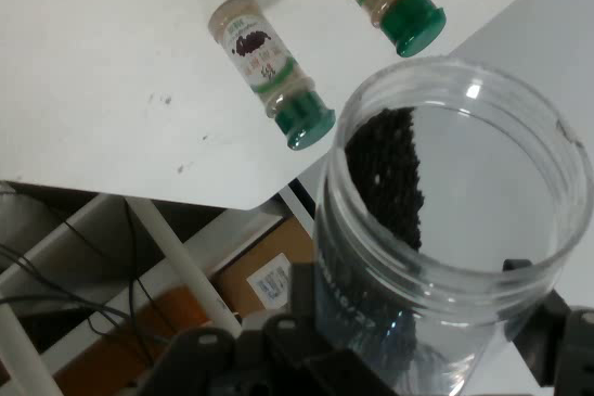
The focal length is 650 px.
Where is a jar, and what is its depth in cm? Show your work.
Position in the image: (239, 26)
Endpoints: (224, 2), (318, 139)
Span in the image = √((318 - 224)² + (139 - 2)²) = 166 px
Real span ≈ 10.7 cm
Depth = focal length · real span / span in the image = 650 · 10.7 / 166 = 41.9 cm
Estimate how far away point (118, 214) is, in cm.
134.4
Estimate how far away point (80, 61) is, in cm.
38.7
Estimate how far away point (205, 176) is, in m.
0.664
